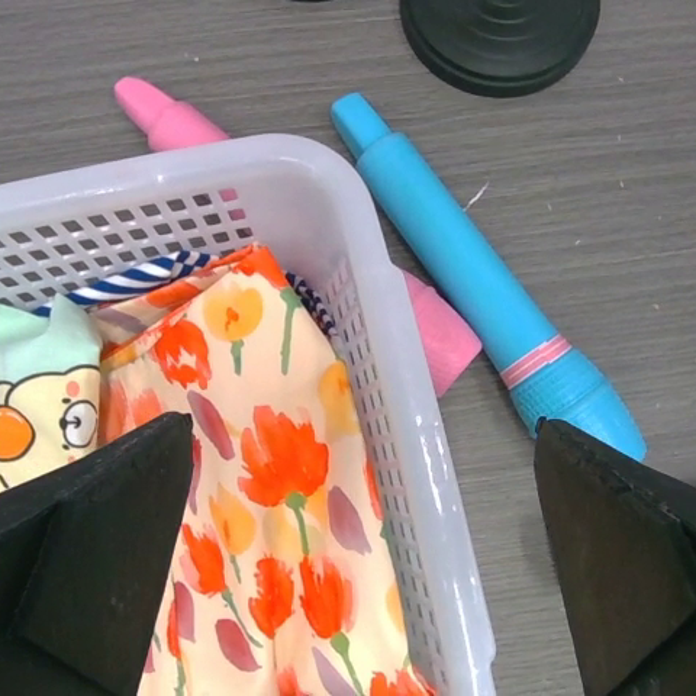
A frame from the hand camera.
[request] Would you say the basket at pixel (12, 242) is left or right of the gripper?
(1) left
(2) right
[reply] (1)
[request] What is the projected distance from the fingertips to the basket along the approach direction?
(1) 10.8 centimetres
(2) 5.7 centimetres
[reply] (1)
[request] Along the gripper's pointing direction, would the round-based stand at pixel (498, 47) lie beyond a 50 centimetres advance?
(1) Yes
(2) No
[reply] (2)
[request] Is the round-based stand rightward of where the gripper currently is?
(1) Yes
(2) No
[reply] (1)
